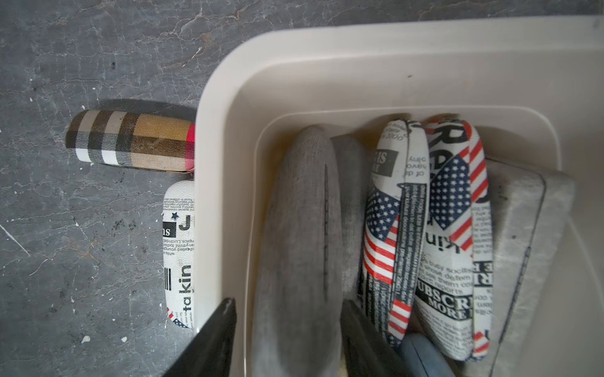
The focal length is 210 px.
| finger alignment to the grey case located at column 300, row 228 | Right: 0.005 m, up: 0.016 m |
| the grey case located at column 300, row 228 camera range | 0.119 m |
